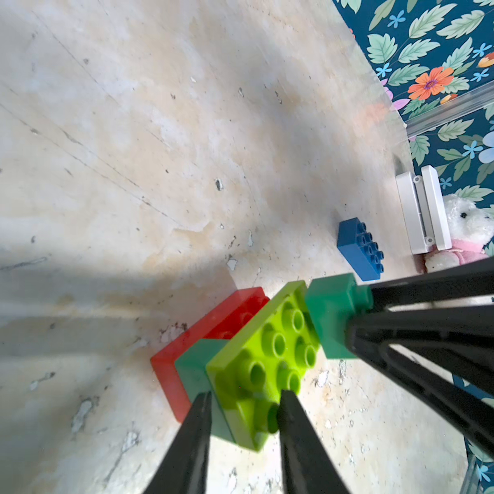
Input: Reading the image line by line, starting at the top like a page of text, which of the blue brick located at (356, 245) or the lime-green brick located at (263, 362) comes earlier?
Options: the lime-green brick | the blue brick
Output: the blue brick
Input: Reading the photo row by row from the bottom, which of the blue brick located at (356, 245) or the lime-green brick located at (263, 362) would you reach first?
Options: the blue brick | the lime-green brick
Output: the lime-green brick
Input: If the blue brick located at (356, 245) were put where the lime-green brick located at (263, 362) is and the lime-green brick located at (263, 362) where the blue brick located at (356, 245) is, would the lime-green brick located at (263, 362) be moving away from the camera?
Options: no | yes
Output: yes
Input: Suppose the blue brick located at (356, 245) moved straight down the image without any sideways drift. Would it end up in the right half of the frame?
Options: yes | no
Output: yes
